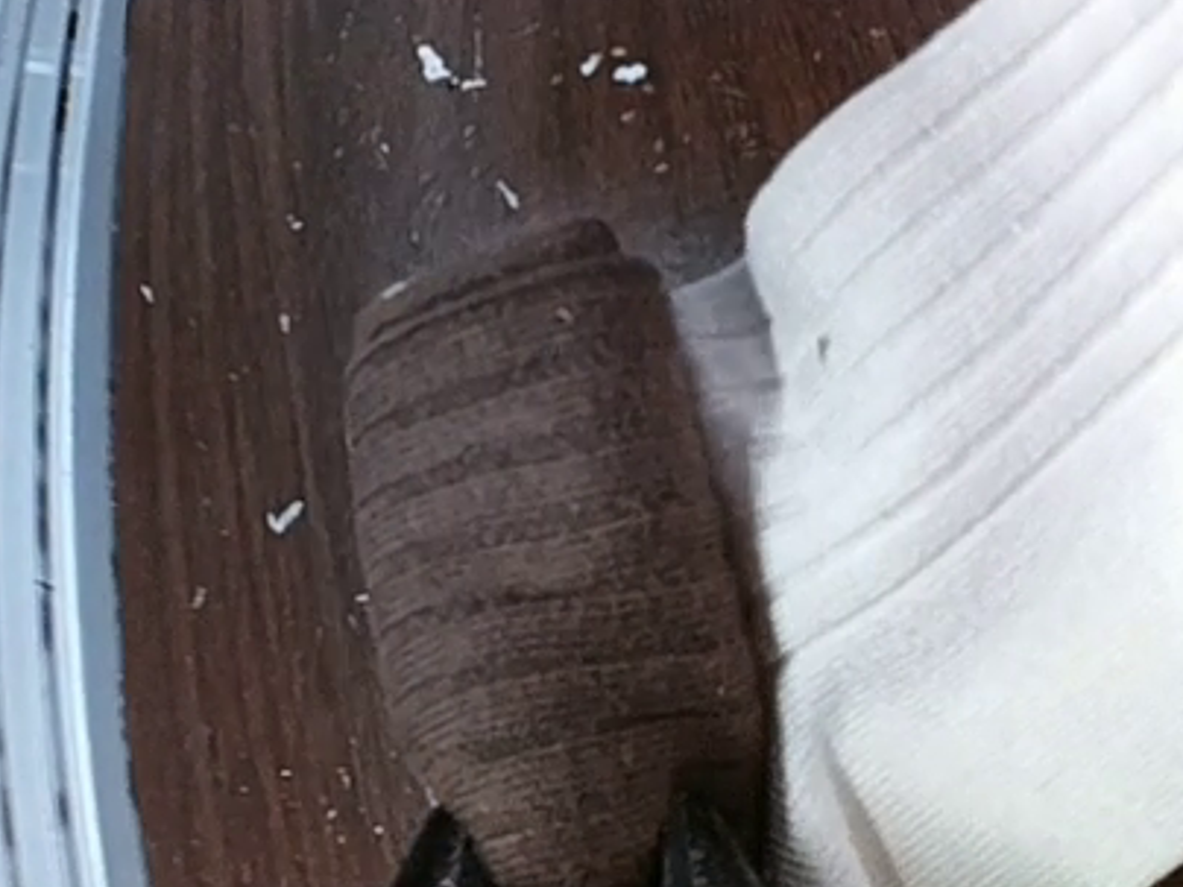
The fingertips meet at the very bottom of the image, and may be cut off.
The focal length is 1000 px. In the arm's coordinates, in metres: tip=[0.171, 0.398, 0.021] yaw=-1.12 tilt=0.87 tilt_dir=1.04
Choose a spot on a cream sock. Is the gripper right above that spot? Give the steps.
Cream sock: at (1090, 349)
Where the gripper would land: (648, 820)
Gap right in the picture: about 0.053 m
Gap up in the picture: about 0.045 m
Picture right, in the arm's axes = (cos(yaw), sin(yaw)) = (cos(-1.12), sin(-1.12)) = (0.436, -0.900)
Picture up, in the arm's axes = (-sin(yaw), cos(yaw)) = (0.900, 0.436)
Move = gap right * picture right + gap up * picture up = 0.053 * (0.436, -0.900) + 0.045 * (0.900, 0.436) = (0.064, -0.028) m
Target = tip + move = (0.171, 0.398) + (0.064, -0.028) = (0.235, 0.370) m
Length of the move = sqrt(0.064^2 + (-0.028)^2) = 0.070 m
Lined up (within 0.02 m)? 0.070 >= 0.02, so no
